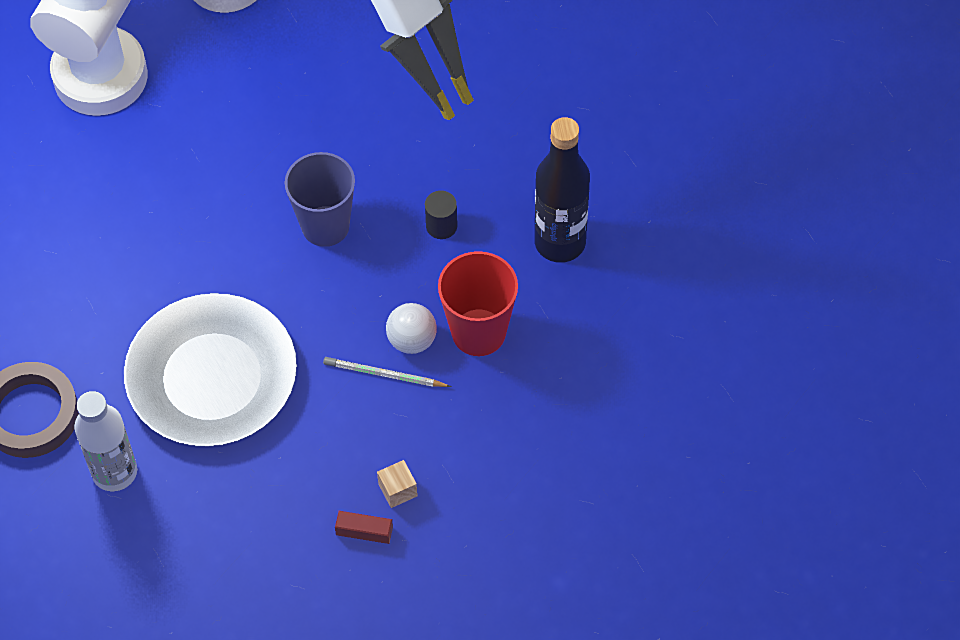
Question: What's the grasp width for the ball at (411, 328)? I need it in centimetres. Tell me briefly.
Answer: About 6 cm.

Question: How far is the cup at (478, 300) from me, looking through this camera? I need it in centimetres. Tell me briefly.
Answer: About 259 cm.

